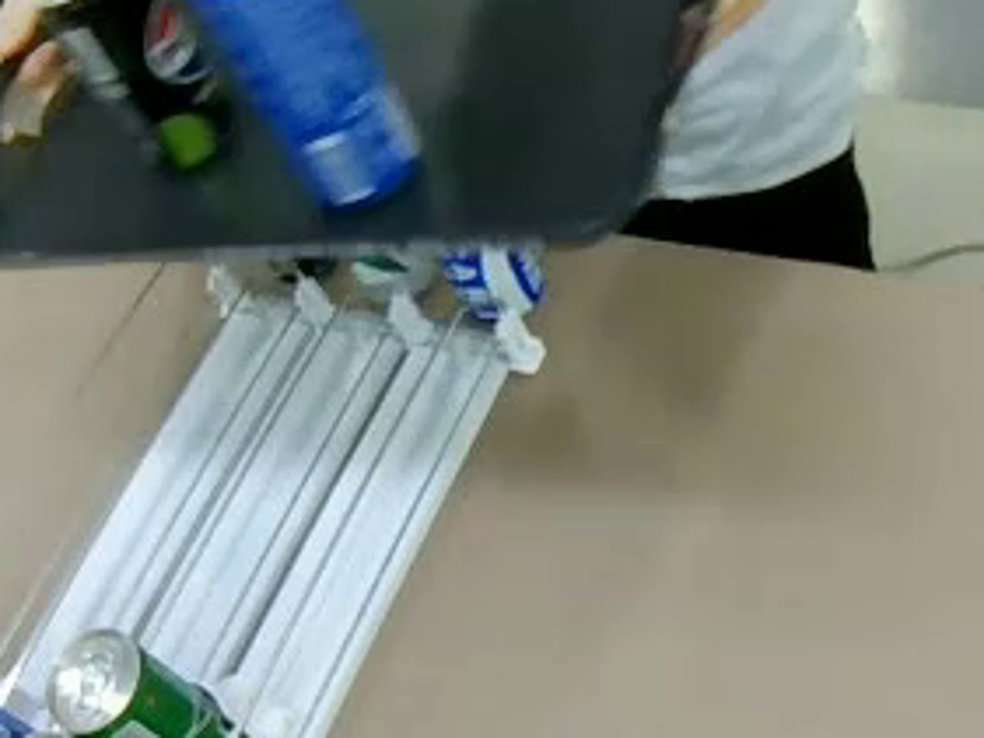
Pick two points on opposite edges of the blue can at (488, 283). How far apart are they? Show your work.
True span ≈ 5.2 cm
Edge pixels: (453, 283), (541, 283)
Apparent span = 541 - 453 = 88 px
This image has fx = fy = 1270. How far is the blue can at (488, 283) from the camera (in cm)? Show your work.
Depth = focal length · true span / apparent span = 1270 · 5.2 / 88 = 75.0 cm
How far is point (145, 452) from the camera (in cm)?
79.3
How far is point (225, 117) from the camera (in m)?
0.65
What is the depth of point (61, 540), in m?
0.78
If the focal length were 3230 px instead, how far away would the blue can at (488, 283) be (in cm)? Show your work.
Depth = focal length · true span / apparent span = 3230 · 5.2 / 88 = 190.9 cm
